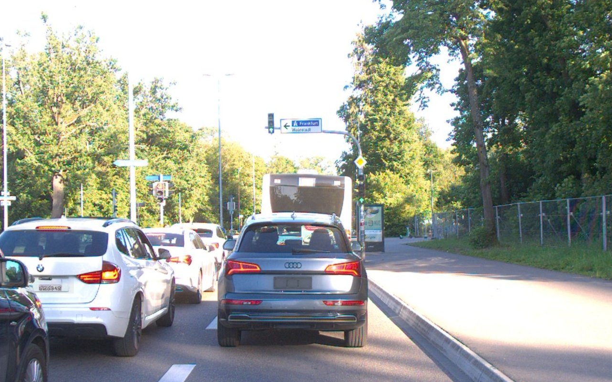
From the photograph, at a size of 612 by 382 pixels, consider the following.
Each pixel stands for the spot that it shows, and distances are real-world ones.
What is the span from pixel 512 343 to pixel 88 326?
467cm

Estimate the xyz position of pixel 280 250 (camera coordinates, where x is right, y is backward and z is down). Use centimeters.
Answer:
(-30, -892, 65)

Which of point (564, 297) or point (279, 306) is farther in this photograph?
point (564, 297)

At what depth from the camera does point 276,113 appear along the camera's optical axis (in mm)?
32328

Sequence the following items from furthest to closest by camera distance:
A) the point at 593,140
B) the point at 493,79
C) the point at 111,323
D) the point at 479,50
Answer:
the point at 493,79, the point at 479,50, the point at 593,140, the point at 111,323

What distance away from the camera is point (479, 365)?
789 centimetres

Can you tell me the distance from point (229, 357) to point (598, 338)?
166 inches

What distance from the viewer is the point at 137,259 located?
30.5ft

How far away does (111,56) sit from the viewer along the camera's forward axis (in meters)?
63.3

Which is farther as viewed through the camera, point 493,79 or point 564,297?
point 493,79

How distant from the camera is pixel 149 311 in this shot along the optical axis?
9.44m

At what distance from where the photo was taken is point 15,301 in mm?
4977

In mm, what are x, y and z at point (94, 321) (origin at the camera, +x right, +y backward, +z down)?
(-2237, -8153, 1312)

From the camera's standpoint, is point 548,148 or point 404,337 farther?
point 548,148

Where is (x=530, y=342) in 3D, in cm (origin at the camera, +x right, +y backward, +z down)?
(255, -873, 164)

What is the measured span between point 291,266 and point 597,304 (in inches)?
232

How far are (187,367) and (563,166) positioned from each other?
1100 inches

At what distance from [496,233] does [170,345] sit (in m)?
33.6

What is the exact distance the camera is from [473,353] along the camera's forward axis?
27.0 feet

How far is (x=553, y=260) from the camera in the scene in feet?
72.2

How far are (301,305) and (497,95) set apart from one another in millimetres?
33698

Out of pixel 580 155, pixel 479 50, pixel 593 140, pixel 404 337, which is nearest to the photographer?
pixel 404 337

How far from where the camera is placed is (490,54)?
113ft
